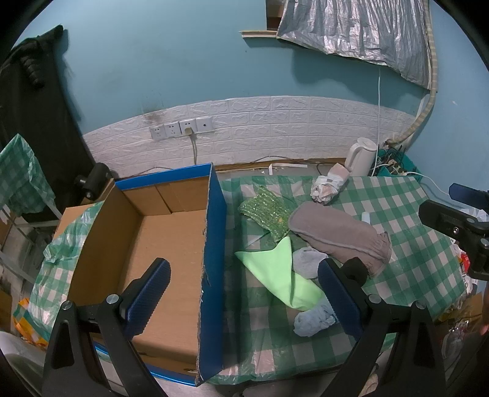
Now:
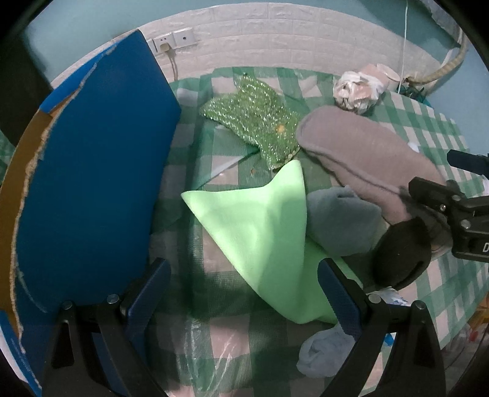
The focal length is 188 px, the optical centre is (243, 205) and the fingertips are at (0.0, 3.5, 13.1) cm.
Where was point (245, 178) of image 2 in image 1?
[263, 246]
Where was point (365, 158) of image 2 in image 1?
[323, 231]
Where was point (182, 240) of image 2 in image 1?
[234, 274]
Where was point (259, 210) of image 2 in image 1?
[271, 260]
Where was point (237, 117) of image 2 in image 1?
[258, 214]
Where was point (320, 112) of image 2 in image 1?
[301, 207]
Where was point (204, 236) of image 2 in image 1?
[246, 271]
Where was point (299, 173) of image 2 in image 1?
[288, 243]
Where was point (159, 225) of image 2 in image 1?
[221, 268]
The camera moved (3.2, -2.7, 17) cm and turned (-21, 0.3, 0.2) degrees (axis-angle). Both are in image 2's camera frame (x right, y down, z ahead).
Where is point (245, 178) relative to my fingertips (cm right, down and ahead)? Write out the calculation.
In image 1: (263, 246)
Lens distortion: small
Corrected for the turn = (263, 246) rotated by (21, -0.3, -0.2) degrees = (262, 176)
Disparity in x = 262 − 245 = 17 px
Pixels from centre = 262 − 243 = 19 px
Depth = (focal length × move right − pixels from centre × move ahead) / disparity = (188 × 3.2 − 19 × 17) / 17 = (601.6 − 323) / 17 = 278.6 / 17 = 16.4 cm
Right of the camera = (x − centre x) × depth / focal length = (245 − 243) × 16.4 / 188 = 0.2 cm
Down from the camera = (y − centre y) × depth / focal length = (178 − 205) × 16.4 / 188 = -2.4 cm
From the fingertips = (right, down, depth) − fingertips = (0.2, -2.4, 16.4) − (0.0, 3.5, 13.1) = (0.2, -5.9, 3.3) cm
Would the fingertips close on that exact spot? no
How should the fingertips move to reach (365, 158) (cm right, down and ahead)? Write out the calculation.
In image 1: (323, 231)
Lens distortion: too large to triangulate
Depth by eye ≈ 14.0 cm
Right of the camera ≈ 11.0 cm
Down from the camera ≈ -4.3 cm
From the fingertips = (right, down, depth) − fingertips = (11.0, -4.3, 14.0) − (0.0, 3.5, 13.1) = (11.0, -7.8, 0.9) cm
Would the fingertips close on that exact spot? no
